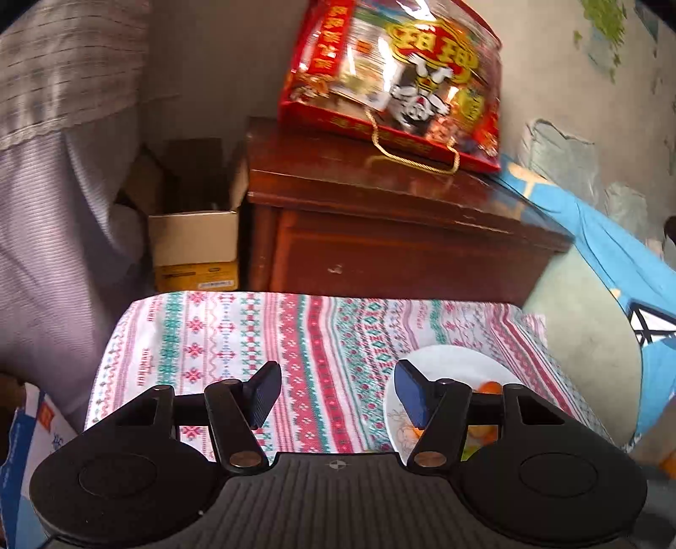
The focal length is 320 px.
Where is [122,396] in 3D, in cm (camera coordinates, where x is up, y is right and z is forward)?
(-9.2, -19.1, 21.8)

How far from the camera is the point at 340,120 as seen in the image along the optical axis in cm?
42.7

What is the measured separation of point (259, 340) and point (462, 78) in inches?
19.42

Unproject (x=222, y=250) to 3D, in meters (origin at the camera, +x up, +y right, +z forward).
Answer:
(0.057, -0.160, 0.407)

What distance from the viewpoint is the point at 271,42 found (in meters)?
0.464

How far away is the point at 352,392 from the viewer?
0.293m

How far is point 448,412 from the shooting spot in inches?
3.20

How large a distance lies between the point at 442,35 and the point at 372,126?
20.1 cm

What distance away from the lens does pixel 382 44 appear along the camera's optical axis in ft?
1.185

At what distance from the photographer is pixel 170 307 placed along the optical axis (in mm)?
295

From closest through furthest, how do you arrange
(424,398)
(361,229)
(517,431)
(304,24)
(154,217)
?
1. (517,431)
2. (424,398)
3. (361,229)
4. (154,217)
5. (304,24)

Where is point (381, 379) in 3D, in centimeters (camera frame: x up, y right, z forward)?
(-8.8, 4.3, 31.2)

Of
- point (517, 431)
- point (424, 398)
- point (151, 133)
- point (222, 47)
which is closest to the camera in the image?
point (517, 431)

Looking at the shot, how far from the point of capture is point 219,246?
40.3cm

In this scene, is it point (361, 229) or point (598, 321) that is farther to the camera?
point (598, 321)

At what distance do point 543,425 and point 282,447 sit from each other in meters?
0.218

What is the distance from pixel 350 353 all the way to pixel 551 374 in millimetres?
309

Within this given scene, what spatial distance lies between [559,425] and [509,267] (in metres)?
0.408

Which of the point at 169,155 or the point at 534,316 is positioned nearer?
the point at 534,316

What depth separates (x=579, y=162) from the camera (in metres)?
0.675

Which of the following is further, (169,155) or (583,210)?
(169,155)

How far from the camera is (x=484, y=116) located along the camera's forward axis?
1.473ft

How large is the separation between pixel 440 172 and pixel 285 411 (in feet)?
1.273
